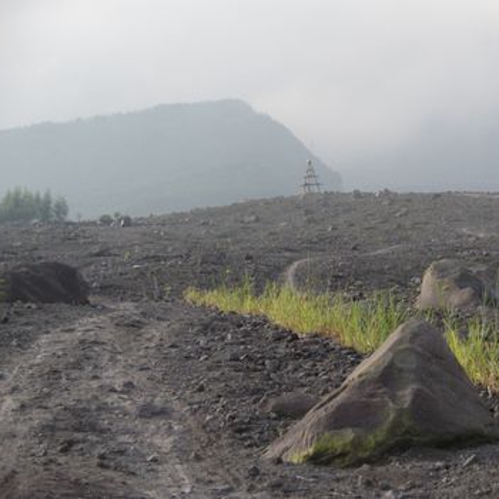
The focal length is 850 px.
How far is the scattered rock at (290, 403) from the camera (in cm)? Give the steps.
Opposite edges: (266, 402), (312, 407)
Actual size ≈ 30.4 cm
Size in pixels = √((312 − 266)² + (407 − 402)²) = 46 px
Depth = focal length × actual size ÷ size in pixels = 850 × 30.4 ÷ 46 = 561.7 cm
